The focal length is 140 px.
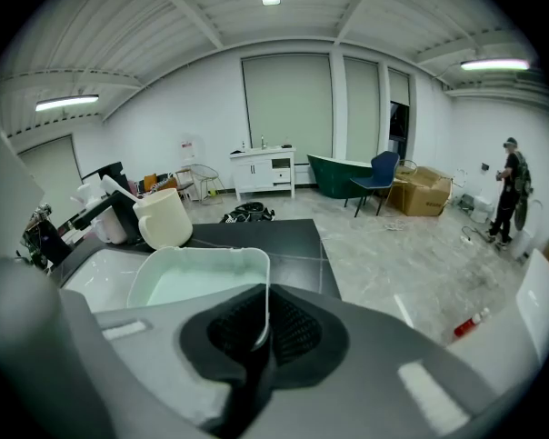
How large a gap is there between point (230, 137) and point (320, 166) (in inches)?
66.76

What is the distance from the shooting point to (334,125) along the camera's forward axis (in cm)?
214.6

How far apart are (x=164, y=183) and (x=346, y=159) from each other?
12.209 feet

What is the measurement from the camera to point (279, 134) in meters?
2.301

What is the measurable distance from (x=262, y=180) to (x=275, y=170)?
0.884 feet

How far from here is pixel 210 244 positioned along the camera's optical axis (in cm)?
23.0

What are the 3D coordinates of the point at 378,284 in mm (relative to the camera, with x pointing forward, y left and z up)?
(838, -779, -490)

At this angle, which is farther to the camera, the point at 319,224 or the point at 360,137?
the point at 360,137

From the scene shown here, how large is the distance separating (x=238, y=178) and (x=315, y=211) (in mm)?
1304

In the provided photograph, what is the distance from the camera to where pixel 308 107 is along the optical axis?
2038 millimetres

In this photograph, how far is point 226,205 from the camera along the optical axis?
2.201 metres

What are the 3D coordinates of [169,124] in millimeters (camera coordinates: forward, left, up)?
(2010, 2127, 1948)

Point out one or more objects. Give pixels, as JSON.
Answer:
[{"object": "pale green rectangular plastic tray", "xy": [195, 280]}]

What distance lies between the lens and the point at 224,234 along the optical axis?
255 millimetres

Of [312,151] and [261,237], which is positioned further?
[312,151]

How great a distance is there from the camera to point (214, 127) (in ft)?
6.988

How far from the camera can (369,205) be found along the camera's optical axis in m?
1.837

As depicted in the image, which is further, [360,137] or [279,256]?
[360,137]
